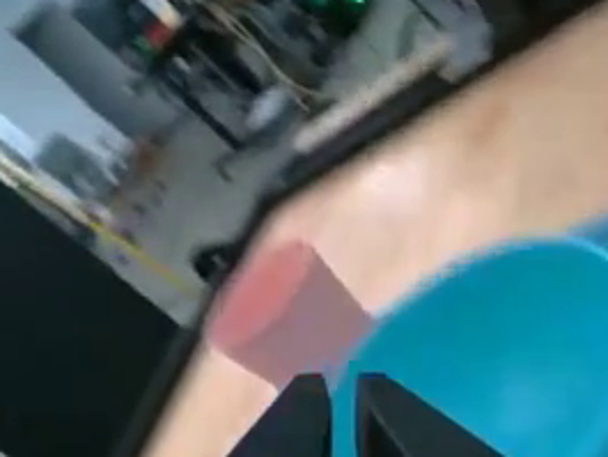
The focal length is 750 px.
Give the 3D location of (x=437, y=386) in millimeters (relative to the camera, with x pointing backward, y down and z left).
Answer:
(-333, 71, -59)

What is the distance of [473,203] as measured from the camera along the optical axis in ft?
1.794

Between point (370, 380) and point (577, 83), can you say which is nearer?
point (370, 380)

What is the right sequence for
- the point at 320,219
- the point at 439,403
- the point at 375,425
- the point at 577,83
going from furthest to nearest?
the point at 320,219
the point at 577,83
the point at 439,403
the point at 375,425

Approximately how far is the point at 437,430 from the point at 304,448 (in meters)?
0.016

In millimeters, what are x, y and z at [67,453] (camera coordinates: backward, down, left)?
(-2278, 712, 749)

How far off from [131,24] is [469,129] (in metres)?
5.034

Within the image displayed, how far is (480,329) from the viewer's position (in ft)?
1.074

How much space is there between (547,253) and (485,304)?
4.1cm

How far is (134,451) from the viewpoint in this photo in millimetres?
668

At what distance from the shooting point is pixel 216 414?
614 millimetres

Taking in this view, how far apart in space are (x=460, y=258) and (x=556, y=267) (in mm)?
212

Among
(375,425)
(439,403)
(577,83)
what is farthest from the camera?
(577,83)

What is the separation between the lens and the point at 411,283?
0.530 m

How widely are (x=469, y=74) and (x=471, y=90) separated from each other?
0.056ft

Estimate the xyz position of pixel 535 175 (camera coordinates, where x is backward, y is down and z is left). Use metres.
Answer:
(-0.510, -0.035, -0.155)

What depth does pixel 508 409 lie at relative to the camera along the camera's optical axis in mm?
322

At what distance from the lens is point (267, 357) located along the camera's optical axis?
0.396m

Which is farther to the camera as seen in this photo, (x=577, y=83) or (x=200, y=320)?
(x=200, y=320)

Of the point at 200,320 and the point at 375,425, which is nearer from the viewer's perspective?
the point at 375,425

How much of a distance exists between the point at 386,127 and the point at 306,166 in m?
0.131

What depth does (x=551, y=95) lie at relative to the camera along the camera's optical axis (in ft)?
1.886

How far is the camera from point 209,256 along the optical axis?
902 millimetres
